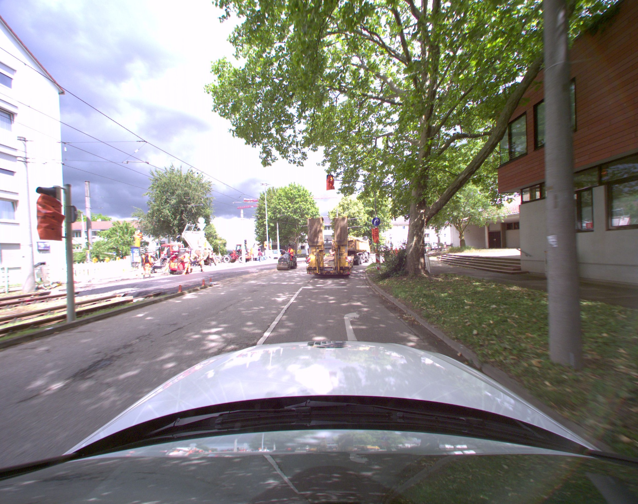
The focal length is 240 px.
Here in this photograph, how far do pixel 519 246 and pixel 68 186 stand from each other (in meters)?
16.7

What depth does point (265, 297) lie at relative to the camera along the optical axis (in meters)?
8.27

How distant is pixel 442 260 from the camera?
2048cm

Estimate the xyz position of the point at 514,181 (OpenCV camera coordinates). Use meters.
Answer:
(8.91, -3.20, 11.15)

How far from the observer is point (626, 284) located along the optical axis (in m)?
7.27

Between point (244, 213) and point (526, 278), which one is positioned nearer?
point (526, 278)

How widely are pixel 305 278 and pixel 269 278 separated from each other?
7.25 ft

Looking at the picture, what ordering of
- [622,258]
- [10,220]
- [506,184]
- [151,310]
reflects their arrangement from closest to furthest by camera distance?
[151,310], [622,258], [506,184], [10,220]

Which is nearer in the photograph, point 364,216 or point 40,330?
point 40,330

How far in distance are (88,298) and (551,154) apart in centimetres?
1408

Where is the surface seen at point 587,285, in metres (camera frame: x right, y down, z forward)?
(8.39, 1.09, 7.57)

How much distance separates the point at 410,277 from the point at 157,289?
11.0m

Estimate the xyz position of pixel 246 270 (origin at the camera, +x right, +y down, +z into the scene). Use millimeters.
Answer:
(-6534, 1684, 20316)

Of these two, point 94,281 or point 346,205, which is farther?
point 346,205

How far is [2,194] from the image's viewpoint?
14.5 metres

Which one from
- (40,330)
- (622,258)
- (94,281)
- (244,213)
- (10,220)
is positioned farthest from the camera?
(244,213)

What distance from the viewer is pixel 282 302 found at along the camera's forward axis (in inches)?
290

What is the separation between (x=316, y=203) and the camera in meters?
47.6

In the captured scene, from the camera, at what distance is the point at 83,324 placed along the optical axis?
5191 mm

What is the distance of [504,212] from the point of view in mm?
24951

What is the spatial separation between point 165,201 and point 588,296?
55.9m

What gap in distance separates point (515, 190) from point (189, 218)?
49845mm

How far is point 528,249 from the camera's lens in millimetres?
11194
